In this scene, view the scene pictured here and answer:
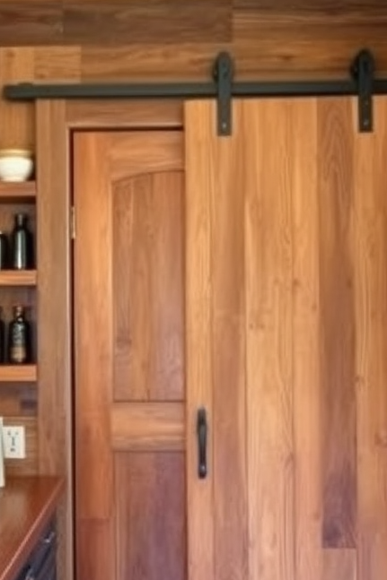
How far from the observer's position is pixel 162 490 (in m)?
2.76

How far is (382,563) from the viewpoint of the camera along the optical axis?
2.66 meters

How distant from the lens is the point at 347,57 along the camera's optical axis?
2.75m

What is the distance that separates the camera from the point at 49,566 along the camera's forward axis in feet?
7.78

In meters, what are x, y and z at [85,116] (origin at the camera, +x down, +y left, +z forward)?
(-0.62, 0.39, 2.69)

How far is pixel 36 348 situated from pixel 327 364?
101 centimetres

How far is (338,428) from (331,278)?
52 centimetres

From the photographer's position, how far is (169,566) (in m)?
2.76

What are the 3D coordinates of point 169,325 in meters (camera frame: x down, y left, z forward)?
(0.13, 0.09, 2.75)

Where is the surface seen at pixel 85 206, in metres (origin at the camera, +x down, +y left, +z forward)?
(-0.30, 0.39, 2.71)

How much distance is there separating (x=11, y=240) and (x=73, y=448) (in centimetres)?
78

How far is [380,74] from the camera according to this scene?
2.76 meters

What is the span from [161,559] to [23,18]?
2.03 metres

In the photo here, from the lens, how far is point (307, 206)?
264 cm

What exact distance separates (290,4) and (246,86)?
0.35 m

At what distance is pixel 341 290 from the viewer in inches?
104

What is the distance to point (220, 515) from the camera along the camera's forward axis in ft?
8.66

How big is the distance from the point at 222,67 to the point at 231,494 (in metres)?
1.47
